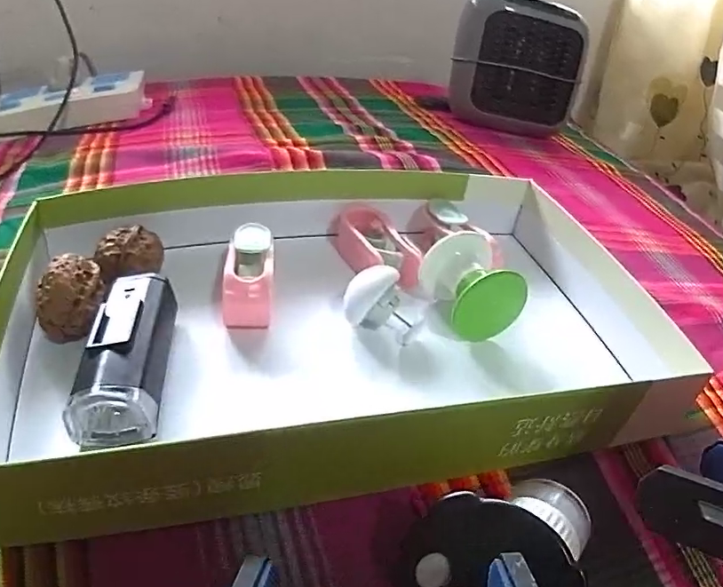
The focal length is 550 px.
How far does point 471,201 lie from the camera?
0.28 meters

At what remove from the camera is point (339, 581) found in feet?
0.42

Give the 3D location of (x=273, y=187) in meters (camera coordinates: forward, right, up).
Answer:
(0.243, -0.039, 0.049)

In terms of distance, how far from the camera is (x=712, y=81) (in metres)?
0.63

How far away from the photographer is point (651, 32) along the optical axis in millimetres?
629

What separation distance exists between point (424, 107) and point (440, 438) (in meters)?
0.42

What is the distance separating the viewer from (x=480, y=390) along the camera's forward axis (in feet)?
0.64

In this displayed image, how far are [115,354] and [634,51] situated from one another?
2.550 ft

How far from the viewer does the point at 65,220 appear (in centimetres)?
21.8

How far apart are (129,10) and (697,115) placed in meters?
0.75

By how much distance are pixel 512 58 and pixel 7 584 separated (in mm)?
490

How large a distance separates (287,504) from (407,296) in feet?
0.38

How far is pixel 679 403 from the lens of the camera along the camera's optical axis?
175 mm

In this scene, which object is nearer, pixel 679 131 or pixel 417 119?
pixel 417 119

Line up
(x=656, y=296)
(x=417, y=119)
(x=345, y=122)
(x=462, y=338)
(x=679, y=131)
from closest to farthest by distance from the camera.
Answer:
(x=462, y=338)
(x=656, y=296)
(x=345, y=122)
(x=417, y=119)
(x=679, y=131)

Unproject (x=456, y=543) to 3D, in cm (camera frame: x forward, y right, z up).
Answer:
(11.7, 2.3, -5.8)

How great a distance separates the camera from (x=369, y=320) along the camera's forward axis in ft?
0.68

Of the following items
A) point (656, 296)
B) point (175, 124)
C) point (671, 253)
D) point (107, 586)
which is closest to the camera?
point (107, 586)

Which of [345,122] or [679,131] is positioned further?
[679,131]

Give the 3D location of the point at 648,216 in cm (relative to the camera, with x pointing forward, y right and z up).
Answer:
(38.6, 22.0, 7.1)

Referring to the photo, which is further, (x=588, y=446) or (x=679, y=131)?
(x=679, y=131)

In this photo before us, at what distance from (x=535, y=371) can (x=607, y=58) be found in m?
0.71

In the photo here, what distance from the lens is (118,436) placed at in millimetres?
147
